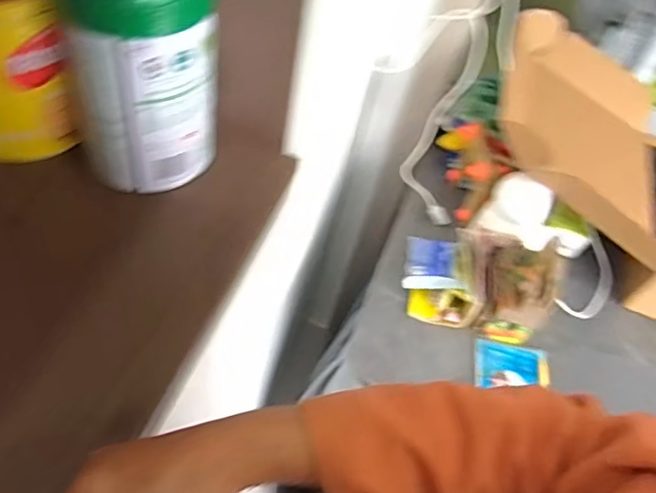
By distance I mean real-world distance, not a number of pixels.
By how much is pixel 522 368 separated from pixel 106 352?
61.0cm

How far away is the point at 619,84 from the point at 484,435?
95.6cm

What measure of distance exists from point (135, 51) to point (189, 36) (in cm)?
4.8

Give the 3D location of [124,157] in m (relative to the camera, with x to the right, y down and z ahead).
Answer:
(-0.189, -0.082, 0.480)

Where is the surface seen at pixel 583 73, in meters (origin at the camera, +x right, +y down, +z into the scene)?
(0.446, -0.307, 1.047)

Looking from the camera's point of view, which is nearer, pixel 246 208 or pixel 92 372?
pixel 92 372

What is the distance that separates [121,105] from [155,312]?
0.18 m

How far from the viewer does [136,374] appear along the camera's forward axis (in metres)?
0.40

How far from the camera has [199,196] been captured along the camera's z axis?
531 millimetres

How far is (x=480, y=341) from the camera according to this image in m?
0.83

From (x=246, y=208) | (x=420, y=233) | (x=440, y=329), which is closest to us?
(x=246, y=208)

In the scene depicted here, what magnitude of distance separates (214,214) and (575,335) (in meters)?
0.64

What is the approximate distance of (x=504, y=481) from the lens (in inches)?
11.09

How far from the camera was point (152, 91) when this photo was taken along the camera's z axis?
0.44 metres

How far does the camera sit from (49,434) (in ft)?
1.16

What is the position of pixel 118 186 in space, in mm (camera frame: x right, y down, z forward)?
(-209, -59, 512)

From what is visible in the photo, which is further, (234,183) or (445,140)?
(445,140)

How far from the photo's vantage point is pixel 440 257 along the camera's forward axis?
89.3cm

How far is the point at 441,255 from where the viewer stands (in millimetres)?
895

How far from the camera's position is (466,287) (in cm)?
81.2

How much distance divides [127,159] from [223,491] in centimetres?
32.6

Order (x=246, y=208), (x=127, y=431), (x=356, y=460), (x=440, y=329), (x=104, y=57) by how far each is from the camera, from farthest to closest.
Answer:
(x=440, y=329)
(x=246, y=208)
(x=104, y=57)
(x=127, y=431)
(x=356, y=460)

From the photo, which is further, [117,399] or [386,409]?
[117,399]
